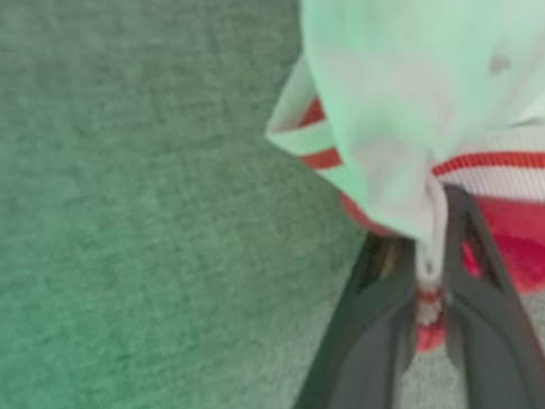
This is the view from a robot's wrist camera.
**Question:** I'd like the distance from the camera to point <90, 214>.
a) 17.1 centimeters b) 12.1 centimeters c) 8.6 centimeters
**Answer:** c) 8.6 centimeters

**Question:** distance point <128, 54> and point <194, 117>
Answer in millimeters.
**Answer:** 12 millimeters.

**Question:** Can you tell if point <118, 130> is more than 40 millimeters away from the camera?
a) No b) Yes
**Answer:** b) Yes

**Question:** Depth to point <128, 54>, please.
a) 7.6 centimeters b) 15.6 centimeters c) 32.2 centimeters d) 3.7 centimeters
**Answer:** a) 7.6 centimeters

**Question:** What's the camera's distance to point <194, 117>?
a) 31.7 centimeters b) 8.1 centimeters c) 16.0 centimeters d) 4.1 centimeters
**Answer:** b) 8.1 centimeters

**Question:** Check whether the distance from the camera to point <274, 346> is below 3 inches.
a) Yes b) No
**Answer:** b) No

